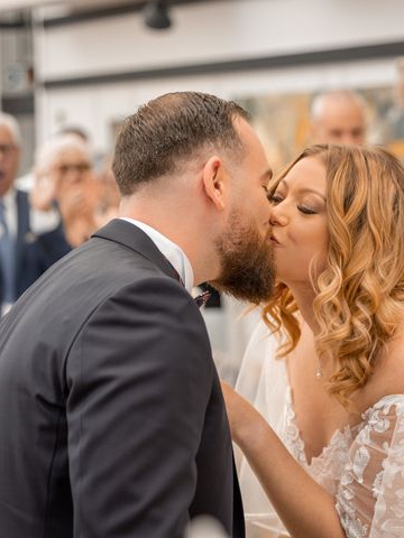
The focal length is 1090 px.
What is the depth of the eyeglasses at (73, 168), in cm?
453.9
